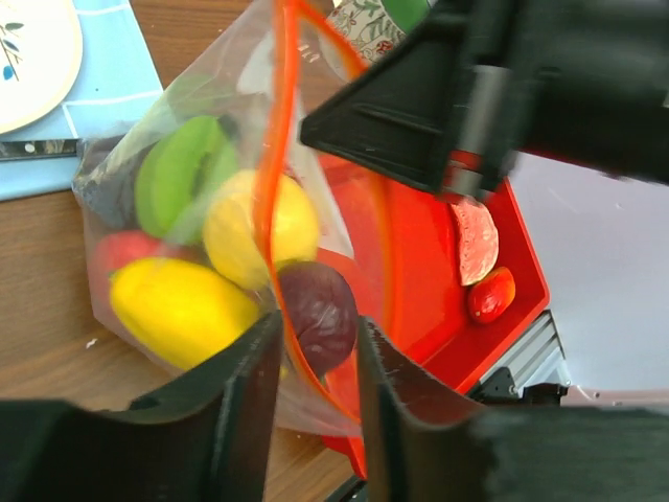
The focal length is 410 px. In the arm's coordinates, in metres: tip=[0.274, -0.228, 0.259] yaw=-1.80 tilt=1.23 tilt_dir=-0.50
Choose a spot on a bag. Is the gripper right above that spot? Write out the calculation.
Bag: pixel (199, 277)
Going straight down, the gripper lands at: (150, 354)
Error right in the picture ≈ -0.011 m (measured in the arm's xy plane; from this camera angle, the point appears right of the landing spot)
Error up in the picture ≈ 0.037 m
Picture right, in the arm's axes = (cos(yaw), sin(yaw)) = (cos(-1.80), sin(-1.80)) = (-0.227, -0.974)
Picture up, in the arm's axes = (-sin(yaw), cos(yaw)) = (0.974, -0.227)
Move = error right × picture right + error up × picture up = -0.011 × (-0.227, -0.974) + 0.037 × (0.974, -0.227) = (0.039, 0.002) m
New position = tip + move = (0.274, -0.228) + (0.039, 0.002) = (0.313, -0.226) m
Distance to move = √(0.039² + 0.002²) = 0.039 m
Lined up (within 0.02 m)? 0.039 ≥ 0.02, so no
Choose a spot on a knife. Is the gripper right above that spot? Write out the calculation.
Knife: pixel (43, 149)
Going straight down, the gripper lands at: (150, 354)
Error right in the picture ≈ -0.100 m
Error up in the picture ≈ 0.147 m
Picture right, in the arm's axes = (cos(yaw), sin(yaw)) = (cos(-1.80), sin(-1.80)) = (-0.227, -0.974)
Picture up, in the arm's axes = (-sin(yaw), cos(yaw)) = (0.974, -0.227)
Move = error right × picture right + error up × picture up = -0.100 × (-0.227, -0.974) + 0.147 × (0.974, -0.227) = (0.166, 0.064) m
New position = tip + move = (0.274, -0.228) + (0.166, 0.064) = (0.440, -0.164) m
Distance to move = √(0.166² + 0.064²) = 0.178 m
Lined up (within 0.02 m)? 0.178 ≥ 0.02, so no
